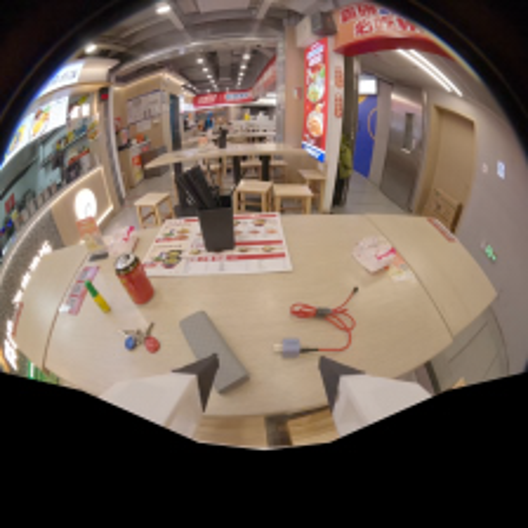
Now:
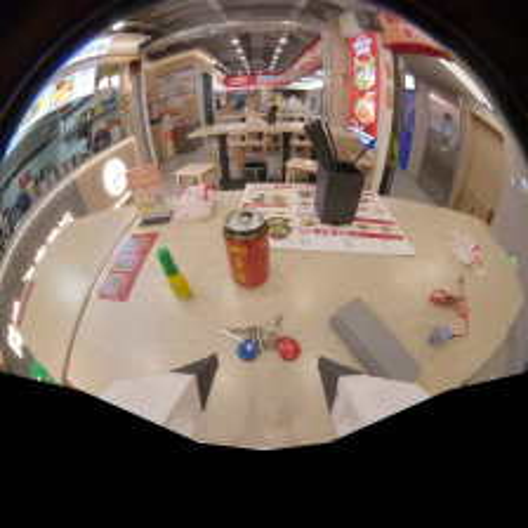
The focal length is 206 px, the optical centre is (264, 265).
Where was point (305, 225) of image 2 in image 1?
[193, 254]
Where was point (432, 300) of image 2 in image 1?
[293, 313]
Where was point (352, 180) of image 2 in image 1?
[223, 213]
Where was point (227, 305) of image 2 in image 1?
[126, 316]
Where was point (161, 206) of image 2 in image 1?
[101, 246]
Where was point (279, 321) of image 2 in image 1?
[151, 327]
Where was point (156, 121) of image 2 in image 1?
[124, 147]
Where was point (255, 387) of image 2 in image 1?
[132, 367]
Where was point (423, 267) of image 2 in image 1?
[297, 281]
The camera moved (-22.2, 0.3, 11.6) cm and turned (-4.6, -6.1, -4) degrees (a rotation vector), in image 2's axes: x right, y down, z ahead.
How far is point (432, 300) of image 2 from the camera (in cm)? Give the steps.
Same point in image 1: (293, 313)
Lens distortion: too large to triangulate
Depth by eye ~ 28.4 cm
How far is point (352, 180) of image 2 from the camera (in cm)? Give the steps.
Same point in image 1: (223, 213)
Lens distortion: too large to triangulate
Depth by eye ~ 36.3 cm
